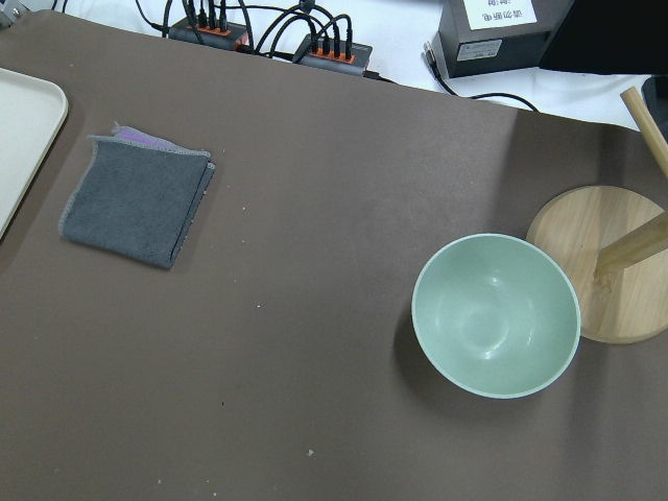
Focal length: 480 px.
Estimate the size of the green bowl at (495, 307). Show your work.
True size ≈ 13.4 cm
Edge pixels: (435, 254), (557, 377)
Size in the image = sqrt((557 - 435)^2 + (377 - 254)^2) = 173 px
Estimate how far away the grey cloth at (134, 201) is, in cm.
50.8
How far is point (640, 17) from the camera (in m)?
0.43
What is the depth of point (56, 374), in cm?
45.1
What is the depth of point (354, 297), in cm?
45.9
